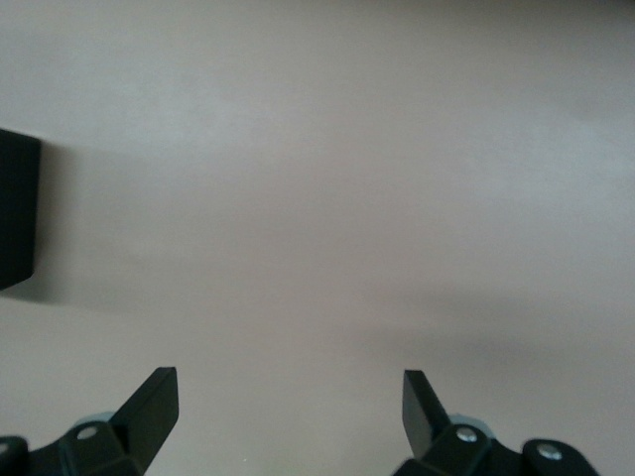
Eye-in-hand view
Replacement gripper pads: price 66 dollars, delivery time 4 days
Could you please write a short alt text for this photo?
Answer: A robot gripper's two fingers reach over a plain, pale surface with a dark object at the left edge.
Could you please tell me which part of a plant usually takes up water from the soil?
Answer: A plant's roots usually take up water from the soil.
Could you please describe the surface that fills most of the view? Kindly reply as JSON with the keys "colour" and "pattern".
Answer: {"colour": "pale grey-beige", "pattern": "plain"}
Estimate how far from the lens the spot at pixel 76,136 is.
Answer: I'd say 57.3 centimeters.
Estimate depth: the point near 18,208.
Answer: 54.3 centimeters from the camera.
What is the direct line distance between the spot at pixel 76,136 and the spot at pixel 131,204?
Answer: Roughly 12.9 centimeters in a straight line.
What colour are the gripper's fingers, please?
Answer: The gripper's fingers are black.
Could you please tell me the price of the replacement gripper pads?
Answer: 66 dollars
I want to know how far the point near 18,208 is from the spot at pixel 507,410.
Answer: I get 80.5 centimeters.
